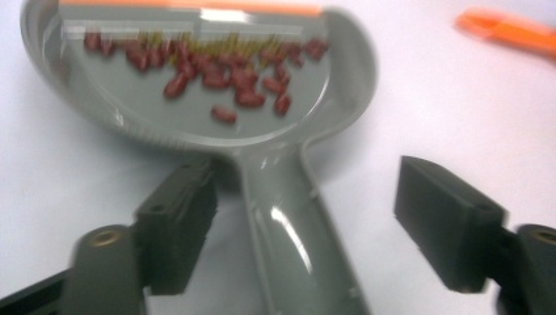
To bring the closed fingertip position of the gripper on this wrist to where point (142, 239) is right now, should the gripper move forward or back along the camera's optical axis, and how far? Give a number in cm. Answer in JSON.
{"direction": "back", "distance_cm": 5.0}

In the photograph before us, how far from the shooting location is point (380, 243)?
0.135 m

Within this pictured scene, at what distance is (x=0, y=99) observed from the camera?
13.1cm

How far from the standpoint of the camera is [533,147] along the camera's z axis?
0.642 feet

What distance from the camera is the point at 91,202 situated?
0.117 metres

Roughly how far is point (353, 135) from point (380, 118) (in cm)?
2.7

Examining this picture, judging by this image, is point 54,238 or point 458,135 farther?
point 458,135

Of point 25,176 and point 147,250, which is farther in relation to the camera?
point 25,176

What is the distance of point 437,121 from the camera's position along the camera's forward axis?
18.8 cm

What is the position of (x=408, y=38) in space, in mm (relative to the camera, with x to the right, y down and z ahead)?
(107, -98, 234)

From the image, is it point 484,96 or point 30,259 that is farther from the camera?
point 484,96

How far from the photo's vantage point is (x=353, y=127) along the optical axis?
169mm

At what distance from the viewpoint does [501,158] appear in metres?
0.183

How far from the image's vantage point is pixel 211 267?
0.113 meters

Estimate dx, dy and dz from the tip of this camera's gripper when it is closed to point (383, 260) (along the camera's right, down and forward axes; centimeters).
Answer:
(3.9, 4.0, 1.7)

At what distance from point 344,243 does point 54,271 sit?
0.115m

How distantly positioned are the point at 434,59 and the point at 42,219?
26.6 centimetres

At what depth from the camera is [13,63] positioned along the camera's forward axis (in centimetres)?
13.4

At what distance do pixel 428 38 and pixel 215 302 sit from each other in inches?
10.05

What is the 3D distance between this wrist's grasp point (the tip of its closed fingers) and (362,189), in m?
0.050

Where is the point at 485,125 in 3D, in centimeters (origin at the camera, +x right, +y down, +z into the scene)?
(14.5, -2.3, 19.7)

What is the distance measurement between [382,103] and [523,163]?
10.1 cm

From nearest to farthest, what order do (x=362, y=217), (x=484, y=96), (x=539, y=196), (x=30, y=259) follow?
1. (x=30, y=259)
2. (x=362, y=217)
3. (x=539, y=196)
4. (x=484, y=96)

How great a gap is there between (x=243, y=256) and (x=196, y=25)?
14.2 cm

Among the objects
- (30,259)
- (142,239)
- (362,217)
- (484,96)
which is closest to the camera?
(142,239)

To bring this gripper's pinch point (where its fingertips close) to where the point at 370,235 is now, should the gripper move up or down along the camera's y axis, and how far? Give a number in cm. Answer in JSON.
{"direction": "down", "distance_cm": 3.0}

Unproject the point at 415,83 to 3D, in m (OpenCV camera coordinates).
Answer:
(0.098, -0.054, 0.204)
